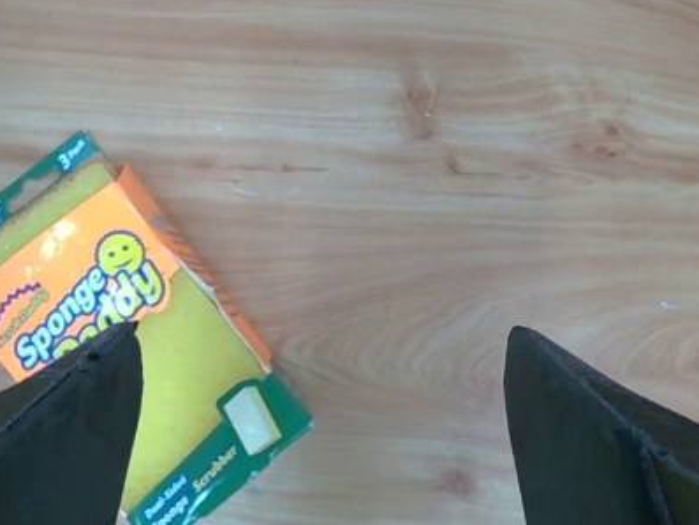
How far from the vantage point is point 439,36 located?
357 millimetres

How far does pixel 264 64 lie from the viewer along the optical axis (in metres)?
0.349

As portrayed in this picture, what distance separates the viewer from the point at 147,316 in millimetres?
267

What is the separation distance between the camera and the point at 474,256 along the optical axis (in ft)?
1.139

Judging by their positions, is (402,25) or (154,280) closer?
(154,280)

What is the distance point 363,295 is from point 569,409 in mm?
232

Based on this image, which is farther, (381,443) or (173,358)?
(381,443)

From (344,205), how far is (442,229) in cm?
4.6

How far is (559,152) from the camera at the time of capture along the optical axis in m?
0.356

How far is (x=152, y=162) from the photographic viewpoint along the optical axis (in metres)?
0.340

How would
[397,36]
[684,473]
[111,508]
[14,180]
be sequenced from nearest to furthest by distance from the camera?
1. [684,473]
2. [111,508]
3. [14,180]
4. [397,36]

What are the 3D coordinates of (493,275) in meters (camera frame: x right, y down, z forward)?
(0.065, 0.006, 0.347)

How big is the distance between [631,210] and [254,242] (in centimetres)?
17.5

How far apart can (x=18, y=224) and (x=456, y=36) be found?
21.3 cm

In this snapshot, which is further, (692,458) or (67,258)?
(67,258)

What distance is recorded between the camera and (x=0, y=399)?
101 millimetres

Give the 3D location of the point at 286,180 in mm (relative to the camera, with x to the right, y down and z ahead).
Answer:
(-29, -37, 344)

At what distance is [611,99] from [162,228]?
218 mm

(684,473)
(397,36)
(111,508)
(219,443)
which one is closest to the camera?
(684,473)

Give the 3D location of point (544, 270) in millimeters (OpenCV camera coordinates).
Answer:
(89, 3, 349)

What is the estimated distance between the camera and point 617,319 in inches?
13.77

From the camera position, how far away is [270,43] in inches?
13.78

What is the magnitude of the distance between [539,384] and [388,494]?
222 millimetres
